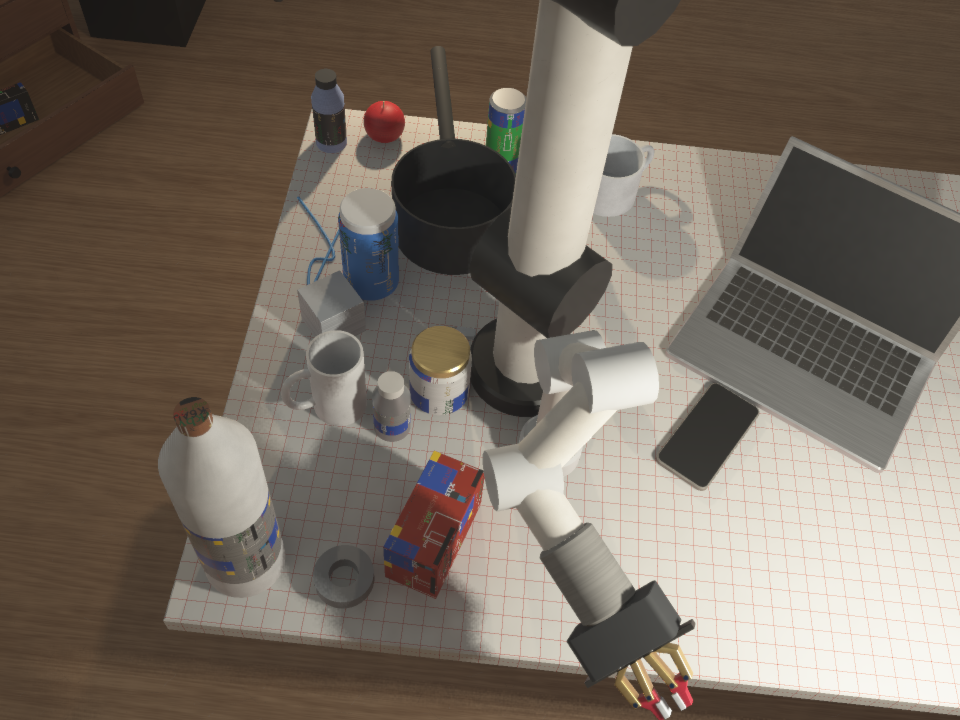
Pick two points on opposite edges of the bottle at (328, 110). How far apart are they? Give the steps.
Real size ≈ 12.7 cm
Edges: (324, 69), (332, 152)
Apparent size = sqrt((332 - 324)^2 + (152 - 69)^2) = 83 px
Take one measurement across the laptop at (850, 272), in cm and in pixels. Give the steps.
Real size ≈ 33.2 cm
Edges: (772, 415), (899, 185)
Apparent size = sqrt((899 - 772)^2 + (415 - 185)^2) = 263 px
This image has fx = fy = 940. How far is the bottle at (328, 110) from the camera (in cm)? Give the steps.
Depth = focal length * real size / apparent size = 940 * 12.7 / 83 = 143.8 cm
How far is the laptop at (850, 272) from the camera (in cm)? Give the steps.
Depth = focal length * real size / apparent size = 940 * 33.2 / 263 = 118.7 cm
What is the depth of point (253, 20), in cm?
263.6
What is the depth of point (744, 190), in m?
1.42
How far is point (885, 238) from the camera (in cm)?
121.4
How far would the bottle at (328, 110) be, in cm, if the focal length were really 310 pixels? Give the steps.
Depth = focal length * real size / apparent size = 310 * 12.7 / 83 = 47.4 cm
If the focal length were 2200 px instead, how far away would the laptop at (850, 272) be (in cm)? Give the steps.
Depth = focal length * real size / apparent size = 2200 * 33.2 / 263 = 277.7 cm
